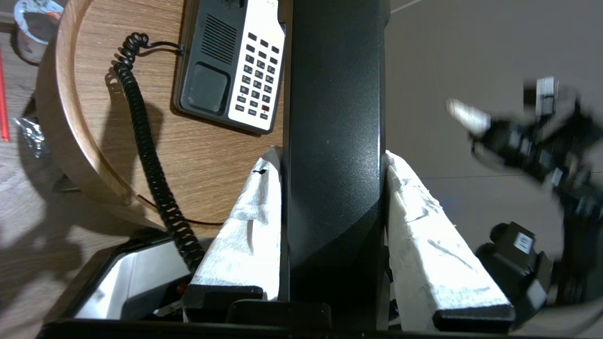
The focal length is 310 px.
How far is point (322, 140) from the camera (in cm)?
9.4
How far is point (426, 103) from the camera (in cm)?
85.0
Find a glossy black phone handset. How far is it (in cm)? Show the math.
Position in the image: (335, 141)
Edges: (285, 164), (380, 164)
Size in the image = 380 − 285 = 95 px
Physical size ≈ 2.9 cm
Distance = focal length × physical size / size in the image = 310 × 2.9 / 95 = 9.5 cm
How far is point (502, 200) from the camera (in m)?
0.728
